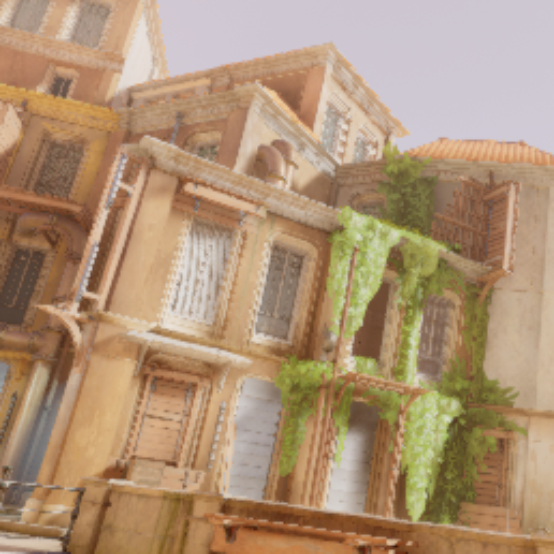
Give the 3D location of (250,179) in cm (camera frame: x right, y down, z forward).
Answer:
(-53, -264, 1894)

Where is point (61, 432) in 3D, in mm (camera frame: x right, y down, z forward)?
(-4401, 3343, 16491)

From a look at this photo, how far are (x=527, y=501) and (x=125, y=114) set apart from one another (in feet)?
60.4

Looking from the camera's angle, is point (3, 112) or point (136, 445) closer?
point (136, 445)

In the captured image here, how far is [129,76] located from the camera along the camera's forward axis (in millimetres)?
31467

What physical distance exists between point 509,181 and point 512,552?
1586 cm

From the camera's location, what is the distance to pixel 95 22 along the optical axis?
30120mm

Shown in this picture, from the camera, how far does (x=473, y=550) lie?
26.5ft

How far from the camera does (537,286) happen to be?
21.4 m

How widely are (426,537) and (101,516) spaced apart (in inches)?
222

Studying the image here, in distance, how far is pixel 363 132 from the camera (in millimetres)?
28234

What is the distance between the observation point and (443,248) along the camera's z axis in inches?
827

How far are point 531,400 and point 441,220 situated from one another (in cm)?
686

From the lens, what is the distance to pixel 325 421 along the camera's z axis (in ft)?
60.1

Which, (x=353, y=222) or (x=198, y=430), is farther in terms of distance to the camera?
(x=353, y=222)

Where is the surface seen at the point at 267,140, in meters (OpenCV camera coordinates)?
(-0.11, -4.49, 22.97)

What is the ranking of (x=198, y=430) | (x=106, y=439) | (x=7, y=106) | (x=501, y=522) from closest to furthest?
1. (x=106, y=439)
2. (x=198, y=430)
3. (x=501, y=522)
4. (x=7, y=106)

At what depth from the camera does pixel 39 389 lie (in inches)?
874

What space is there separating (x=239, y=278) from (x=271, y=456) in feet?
15.4

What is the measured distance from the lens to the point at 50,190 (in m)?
25.7

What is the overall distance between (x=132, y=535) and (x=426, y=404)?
10.7 meters

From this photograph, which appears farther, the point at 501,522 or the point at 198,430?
the point at 501,522

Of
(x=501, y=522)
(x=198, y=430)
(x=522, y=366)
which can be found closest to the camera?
(x=198, y=430)
